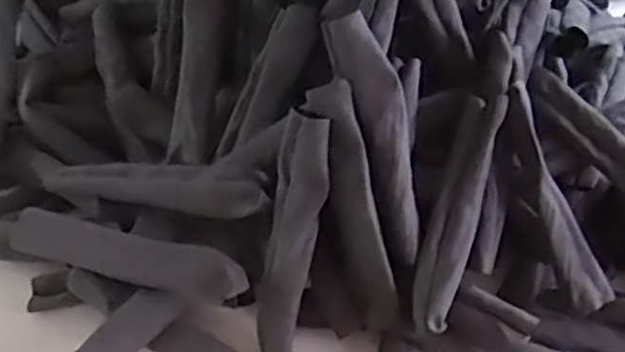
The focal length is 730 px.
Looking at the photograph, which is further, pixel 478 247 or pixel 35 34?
pixel 35 34

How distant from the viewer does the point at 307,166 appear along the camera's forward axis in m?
0.522

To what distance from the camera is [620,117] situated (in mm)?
609

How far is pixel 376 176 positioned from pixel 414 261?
7.0cm

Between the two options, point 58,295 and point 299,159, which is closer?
point 299,159

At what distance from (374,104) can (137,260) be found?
211mm

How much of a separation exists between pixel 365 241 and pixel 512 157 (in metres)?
0.147

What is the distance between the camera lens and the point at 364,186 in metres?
0.522

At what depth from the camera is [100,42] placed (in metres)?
0.667

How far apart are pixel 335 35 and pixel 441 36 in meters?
0.117

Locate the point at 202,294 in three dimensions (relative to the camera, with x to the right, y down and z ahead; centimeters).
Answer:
(-8.2, 8.9, 54.8)

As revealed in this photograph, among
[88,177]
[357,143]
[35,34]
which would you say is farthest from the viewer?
[35,34]

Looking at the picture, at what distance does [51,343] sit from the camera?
566mm

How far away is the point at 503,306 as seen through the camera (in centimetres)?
53.7

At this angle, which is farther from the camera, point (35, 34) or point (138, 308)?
point (35, 34)

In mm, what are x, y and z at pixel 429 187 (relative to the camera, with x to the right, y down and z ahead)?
(91, 9, 566)

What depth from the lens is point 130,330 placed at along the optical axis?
537 millimetres

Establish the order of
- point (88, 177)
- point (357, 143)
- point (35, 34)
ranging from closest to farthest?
point (357, 143) < point (88, 177) < point (35, 34)

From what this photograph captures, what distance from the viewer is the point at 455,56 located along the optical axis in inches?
23.90

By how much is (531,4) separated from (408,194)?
20.8 cm

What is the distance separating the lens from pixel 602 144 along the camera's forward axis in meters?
0.586

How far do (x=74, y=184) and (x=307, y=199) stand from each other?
0.637 ft

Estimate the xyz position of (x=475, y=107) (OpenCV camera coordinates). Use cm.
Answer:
(12.8, -5.4, 57.2)
